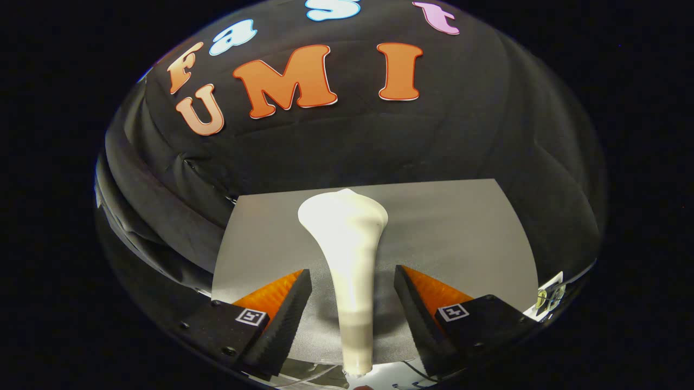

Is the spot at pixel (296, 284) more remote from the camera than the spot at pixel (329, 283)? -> Nope.
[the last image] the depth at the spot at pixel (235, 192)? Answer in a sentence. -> The spot at pixel (235, 192) sits 93.1 cm from the camera.
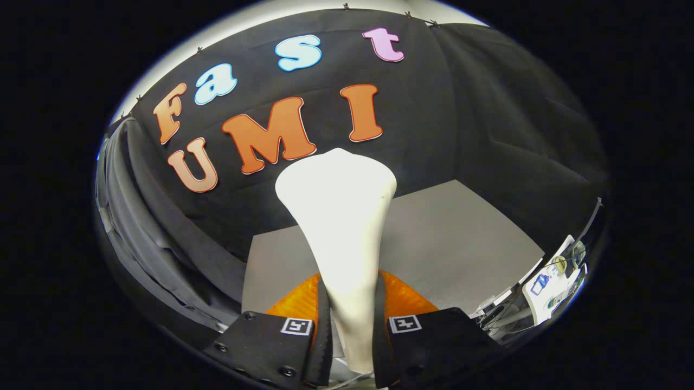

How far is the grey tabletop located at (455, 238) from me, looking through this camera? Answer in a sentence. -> Seen from the camera, the grey tabletop located at (455, 238) lies at a depth of 26.0 cm.
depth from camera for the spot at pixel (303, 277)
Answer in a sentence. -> From the viewpoint of this photo, the spot at pixel (303, 277) is 25.6 cm away.
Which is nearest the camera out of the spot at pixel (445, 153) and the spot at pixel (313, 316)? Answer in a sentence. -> For the spot at pixel (445, 153) versus the spot at pixel (313, 316), closer to the camera is the spot at pixel (313, 316).
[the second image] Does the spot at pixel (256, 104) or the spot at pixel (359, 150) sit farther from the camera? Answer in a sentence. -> From the camera's viewpoint, the farther of the spot at pixel (256, 104) and the spot at pixel (359, 150) is the spot at pixel (359, 150).
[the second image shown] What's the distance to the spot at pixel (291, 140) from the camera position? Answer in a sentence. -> From the lens, the spot at pixel (291, 140) is about 70.7 cm away.
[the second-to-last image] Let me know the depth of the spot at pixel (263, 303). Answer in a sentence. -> The camera sees the spot at pixel (263, 303) at a depth of 8.0 cm.
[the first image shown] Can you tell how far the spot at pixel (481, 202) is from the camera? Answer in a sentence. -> The range from the camera to the spot at pixel (481, 202) is 23.1 cm.
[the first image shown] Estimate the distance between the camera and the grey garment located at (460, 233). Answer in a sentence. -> Judging by eye, the grey garment located at (460, 233) is 20.4 cm from the camera.
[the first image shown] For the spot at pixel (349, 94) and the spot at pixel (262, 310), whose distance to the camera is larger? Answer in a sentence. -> As for the spot at pixel (349, 94) and the spot at pixel (262, 310), the farther away is the spot at pixel (349, 94).
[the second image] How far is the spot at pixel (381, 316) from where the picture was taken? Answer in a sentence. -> The spot at pixel (381, 316) is at a depth of 7.5 cm.
